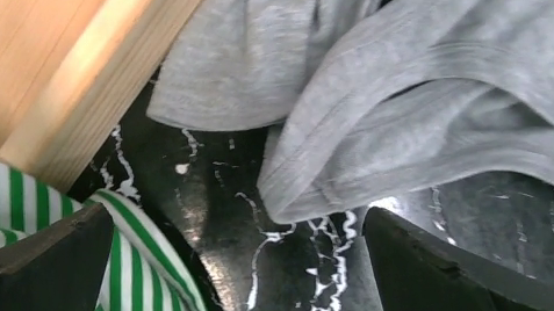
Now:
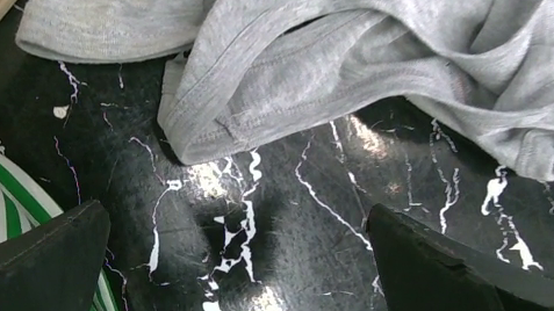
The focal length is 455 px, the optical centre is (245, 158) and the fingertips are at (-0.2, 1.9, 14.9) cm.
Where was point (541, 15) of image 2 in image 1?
out of view
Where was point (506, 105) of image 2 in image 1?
out of view
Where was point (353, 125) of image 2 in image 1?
[457, 192]
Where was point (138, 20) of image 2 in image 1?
[246, 92]
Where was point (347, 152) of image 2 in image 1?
[448, 218]
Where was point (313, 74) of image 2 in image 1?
[410, 144]
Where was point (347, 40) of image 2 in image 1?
[449, 109]
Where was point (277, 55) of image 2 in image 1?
[375, 122]
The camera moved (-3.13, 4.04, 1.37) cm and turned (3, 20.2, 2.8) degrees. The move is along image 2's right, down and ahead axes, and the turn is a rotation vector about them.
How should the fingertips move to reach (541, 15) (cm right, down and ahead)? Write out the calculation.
Match in image 1: out of view, so can't triangulate
Depth ≈ 20.6 cm
Right of the camera ≈ 13.6 cm
Down from the camera ≈ -6.6 cm
From the fingertips = (right, down, depth) - fingertips = (13.6, -6.6, 20.6) - (-0.2, 1.9, 14.9) = (13.8, -8.5, 5.7) cm
If I closed now, would that point be between the fingertips? no
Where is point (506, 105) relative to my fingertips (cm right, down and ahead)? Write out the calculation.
Match in image 1: out of view, so can't triangulate
Depth ≈ 20.2 cm
Right of the camera ≈ 11.8 cm
Down from the camera ≈ -2.4 cm
From the fingertips = (right, down, depth) - fingertips = (11.8, -2.4, 20.2) - (-0.2, 1.9, 14.9) = (12.0, -4.3, 5.3) cm
If I closed now, would that point be between the fingertips? no
